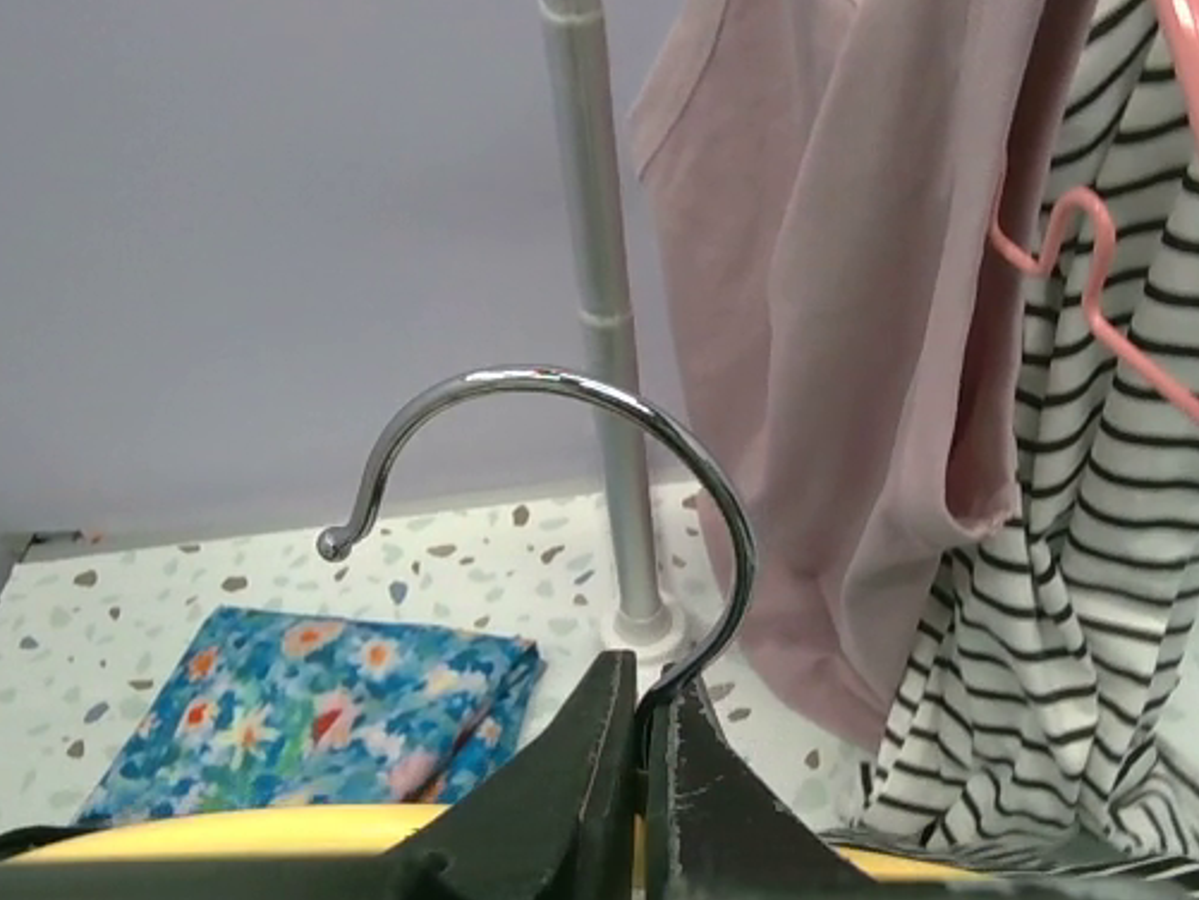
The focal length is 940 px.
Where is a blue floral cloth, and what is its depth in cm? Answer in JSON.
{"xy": [281, 709], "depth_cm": 54.0}
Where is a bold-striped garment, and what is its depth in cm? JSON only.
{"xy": [1051, 642], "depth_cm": 40.6}
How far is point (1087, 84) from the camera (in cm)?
30.4
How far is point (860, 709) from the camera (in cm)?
55.1
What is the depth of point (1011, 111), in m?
0.25
